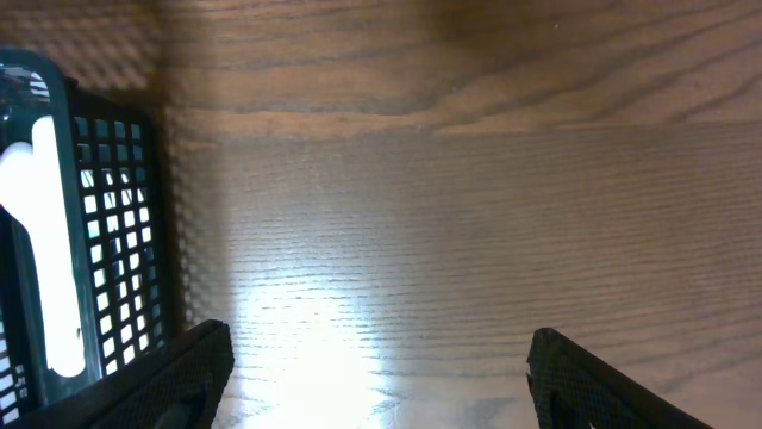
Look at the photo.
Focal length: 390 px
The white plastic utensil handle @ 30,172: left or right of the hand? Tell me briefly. Left, I think.
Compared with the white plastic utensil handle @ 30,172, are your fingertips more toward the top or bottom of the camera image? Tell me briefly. The fingertips are closer to the bottom edge than the white plastic utensil handle @ 30,172.
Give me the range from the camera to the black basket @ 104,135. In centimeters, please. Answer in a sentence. It's roughly 19.4 cm from the lens.
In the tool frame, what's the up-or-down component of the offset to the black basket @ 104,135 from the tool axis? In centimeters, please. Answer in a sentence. The black basket @ 104,135 is 2.6 cm up.
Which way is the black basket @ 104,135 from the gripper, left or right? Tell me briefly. Left, judging by the image.
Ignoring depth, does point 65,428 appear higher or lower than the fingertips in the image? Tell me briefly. Point 65,428 is lower in the image.
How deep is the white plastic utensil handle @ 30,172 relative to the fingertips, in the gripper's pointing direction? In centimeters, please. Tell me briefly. Around 15.5 cm forward.
